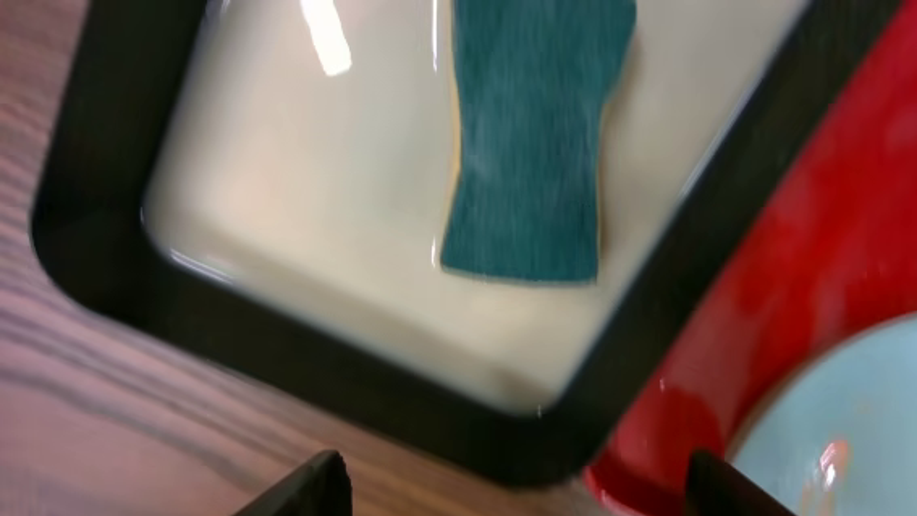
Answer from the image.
Input: The red tray at [878, 241] should sit in the middle of the final image. Trimming is not allowed, only adding canvas: which side, right or left?
A: left
B: right
Output: B: right
Input: Which way, left or right, should the robot turn its wrist to bring the red tray at [878, 241] to the middle of the picture?
A: right
B: left
Output: A: right
